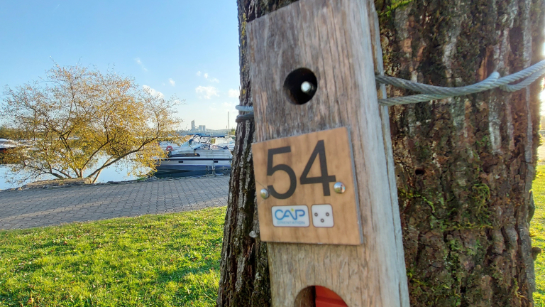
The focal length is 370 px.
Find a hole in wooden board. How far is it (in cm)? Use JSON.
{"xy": [301, 86], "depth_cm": 36.1}
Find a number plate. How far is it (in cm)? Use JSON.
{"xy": [307, 189], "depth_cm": 33.1}
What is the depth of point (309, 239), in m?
0.332
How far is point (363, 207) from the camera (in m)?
0.313
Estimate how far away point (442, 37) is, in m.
0.409
